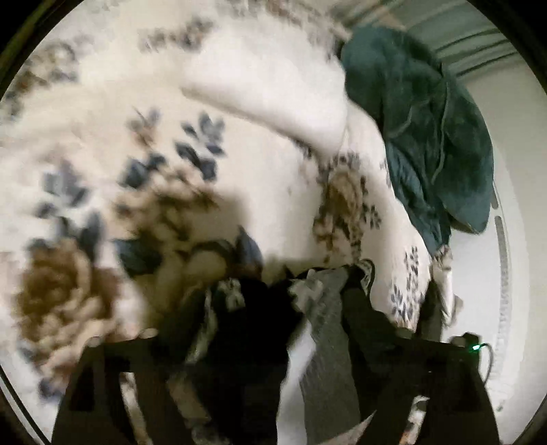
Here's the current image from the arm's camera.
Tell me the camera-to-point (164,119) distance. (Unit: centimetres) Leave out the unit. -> 20.3
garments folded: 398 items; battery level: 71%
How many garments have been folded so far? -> 398 items
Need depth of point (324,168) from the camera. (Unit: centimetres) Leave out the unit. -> 34.1
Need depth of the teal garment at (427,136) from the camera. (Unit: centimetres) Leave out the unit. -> 51.3
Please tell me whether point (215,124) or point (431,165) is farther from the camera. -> point (431,165)
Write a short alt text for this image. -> Clothes lying on a floral bedspread
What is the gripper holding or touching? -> The dark gripper at the bottom appears to be touching a piece of dark grey cloth.
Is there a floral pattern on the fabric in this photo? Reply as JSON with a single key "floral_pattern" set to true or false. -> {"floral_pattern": true}
